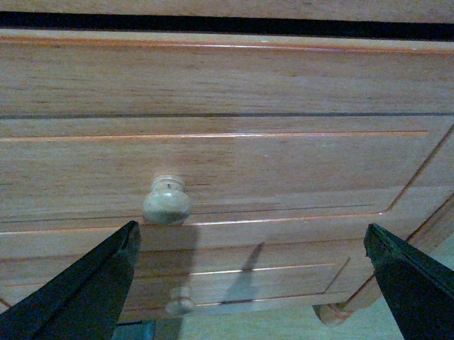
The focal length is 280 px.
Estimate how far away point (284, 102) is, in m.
0.116
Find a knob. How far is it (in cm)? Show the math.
Location: (167, 201)
Edges: (167, 174), (167, 224)
Apparent size = 224 - 174 = 50 px
Real size ≈ 2.5 cm
Distance from the camera = focal length · real size / apparent size = 280 · 2.5 / 50 = 14.0 cm
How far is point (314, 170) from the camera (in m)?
0.147
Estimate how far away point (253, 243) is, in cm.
19.5
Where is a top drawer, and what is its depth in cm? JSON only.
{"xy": [298, 171], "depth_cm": 14.6}
